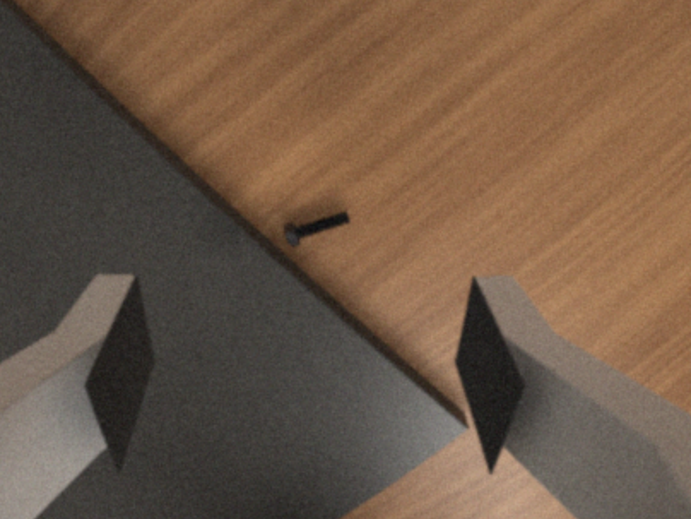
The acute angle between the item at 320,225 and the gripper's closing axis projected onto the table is 20°.
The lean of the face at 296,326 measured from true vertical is 90°.
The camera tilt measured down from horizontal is 70°.
